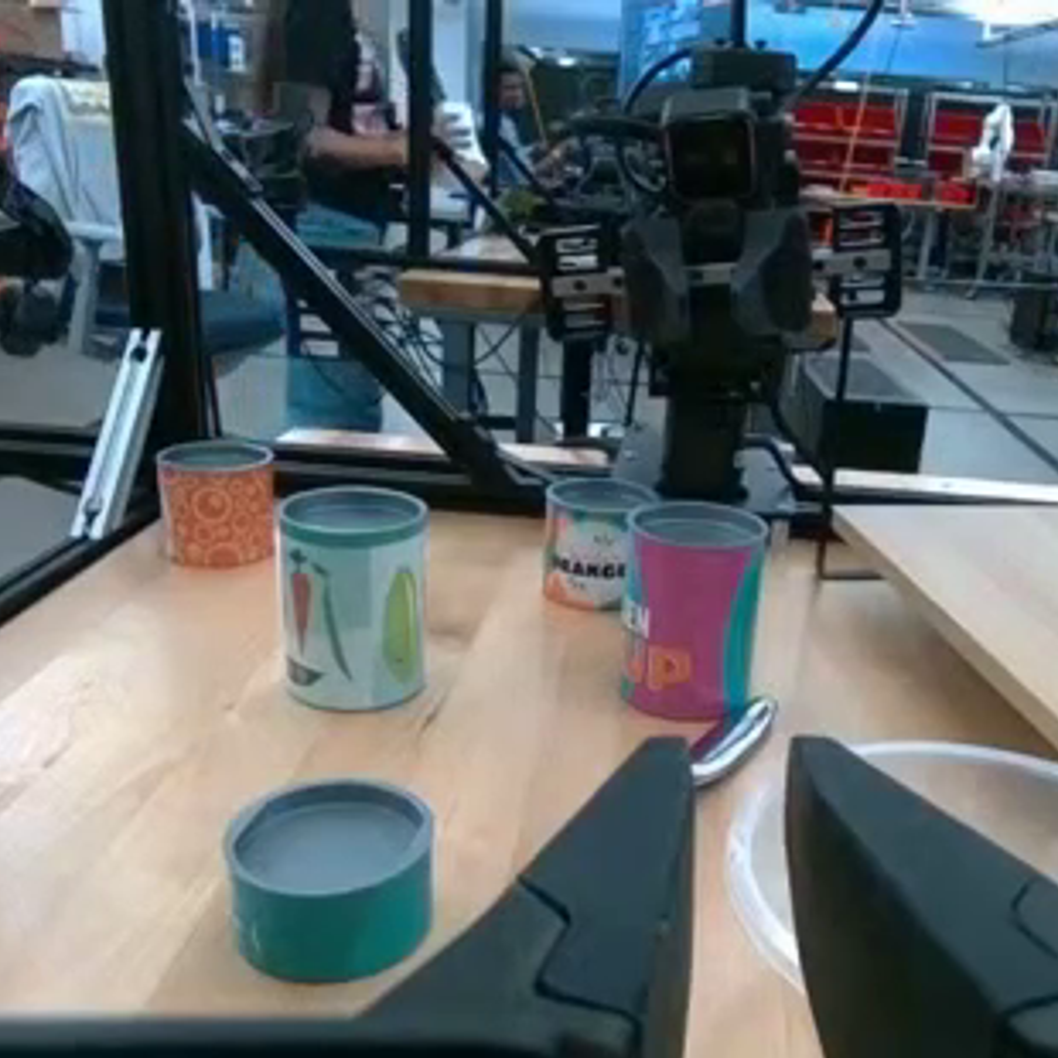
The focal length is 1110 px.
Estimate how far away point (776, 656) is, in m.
0.576
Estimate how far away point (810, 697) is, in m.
0.537
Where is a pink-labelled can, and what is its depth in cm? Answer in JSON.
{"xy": [704, 636], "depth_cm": 48.6}
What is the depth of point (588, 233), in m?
0.565
